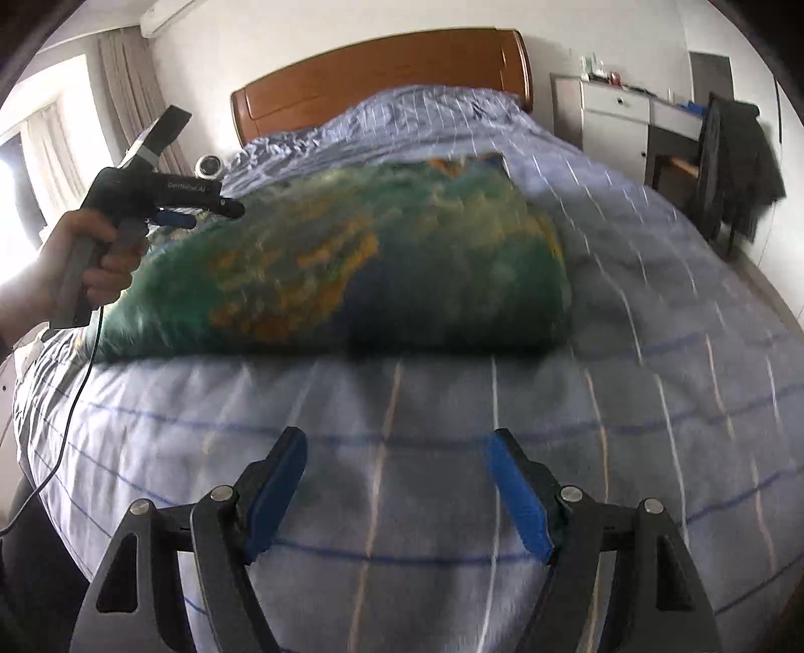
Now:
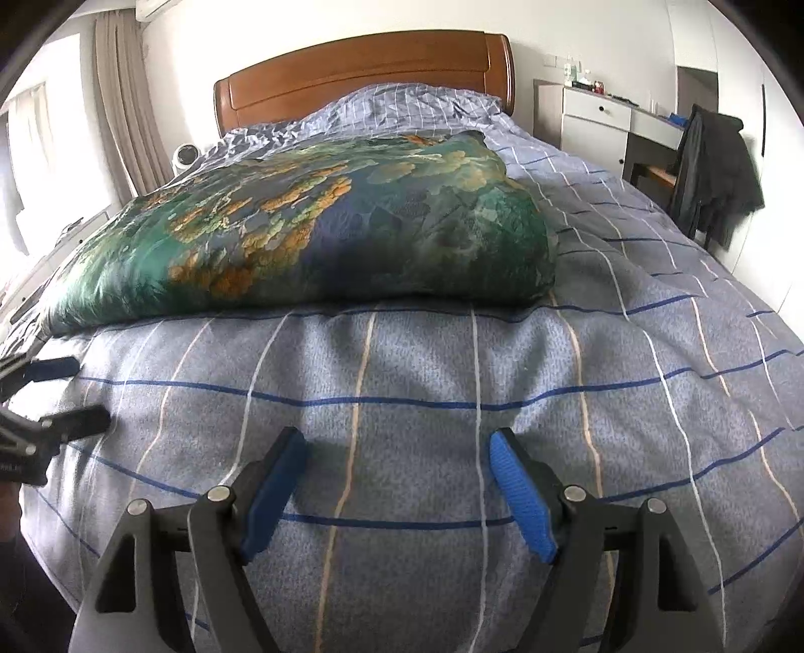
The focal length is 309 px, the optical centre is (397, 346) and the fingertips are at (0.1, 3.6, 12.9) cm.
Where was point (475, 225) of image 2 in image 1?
[496, 284]
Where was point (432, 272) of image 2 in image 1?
[456, 328]
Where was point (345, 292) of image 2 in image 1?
[375, 343]
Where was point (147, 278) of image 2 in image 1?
[187, 317]
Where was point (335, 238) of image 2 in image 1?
[366, 297]
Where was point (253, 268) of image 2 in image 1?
[289, 321]
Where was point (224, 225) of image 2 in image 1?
[260, 276]
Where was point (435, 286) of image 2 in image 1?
[458, 338]
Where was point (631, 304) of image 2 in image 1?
[646, 345]
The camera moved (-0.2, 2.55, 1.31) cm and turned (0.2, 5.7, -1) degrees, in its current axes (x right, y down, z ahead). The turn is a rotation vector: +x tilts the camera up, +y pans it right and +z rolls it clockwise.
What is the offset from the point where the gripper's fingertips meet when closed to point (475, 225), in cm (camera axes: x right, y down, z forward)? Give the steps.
Same point in image 1: (496, 284)
Lens distortion: too large to triangulate
Depth ≈ 12.8 cm
Right of the camera ≈ 3.5 cm
Down from the camera ≈ -5.4 cm
Offset = (right, down, depth) − fingertips = (3.5, -5.4, 12.8) − (0.1, 3.6, 12.9) = (3.4, -9.0, -0.1) cm
Would the fingertips close on that exact spot? no
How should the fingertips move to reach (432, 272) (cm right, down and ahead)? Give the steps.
Same point in image 1: (456, 328)
Lens distortion: small
Without the rotation = (456, 328) rotated by (-0.2, -5.7, 1) degrees = (425, 330)
Disparity in y = 330 − 272 = 58 px
Pixels from centre = 330 − 346 = -16 px
Depth = (focal length × move down − pixels from centre × move ahead) / disparity = (309 × 2.55 − (-16) × 1.31) / 58 = (787.95 − (-20.96)) / 58 = 808.91 / 58 = 13.9 cm
Right of the camera = (x − centre x) × depth / focal length = (432 − 397) × 13.9 / 309 = 1.6 cm
Down from the camera = (y − centre y) × depth / focal length = (272 − 346) × 13.9 / 309 = -3.3 cm
Offset = (right, down, depth) − fingertips = (1.6, -3.3, 13.9) − (0.1, 3.6, 12.9) = (1.5, -6.9, 1.0) cm
Would the fingertips close on that exact spot? no
